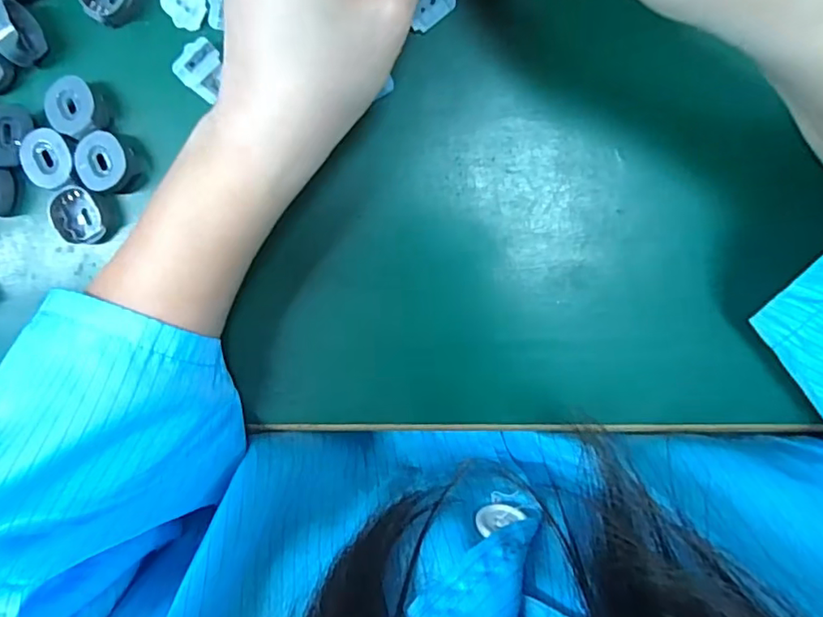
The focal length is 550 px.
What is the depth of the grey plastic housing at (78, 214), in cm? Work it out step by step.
Edge pixels: (76, 185), (76, 244)
Actual span: about 2.9 cm
Span in pixels = 244 - 185 = 59 px
Distance from the camera = focal length * actual span / span in pixels = 550 * 2.9 / 59 = 27.0 cm
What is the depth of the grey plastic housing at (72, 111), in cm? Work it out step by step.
Edge pixels: (43, 108), (108, 108)
Actual span: about 3.2 cm
Span in pixels = 108 - 43 = 65 px
Distance from the camera = focal length * actual span / span in pixels = 550 * 3.2 / 65 = 27.1 cm
